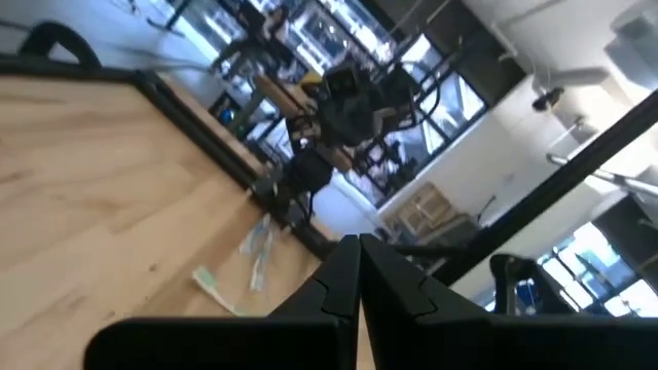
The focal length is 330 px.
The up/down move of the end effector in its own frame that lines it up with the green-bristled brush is 17.8 centimeters down.
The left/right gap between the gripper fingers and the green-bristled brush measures 16.5 centimeters to the left.
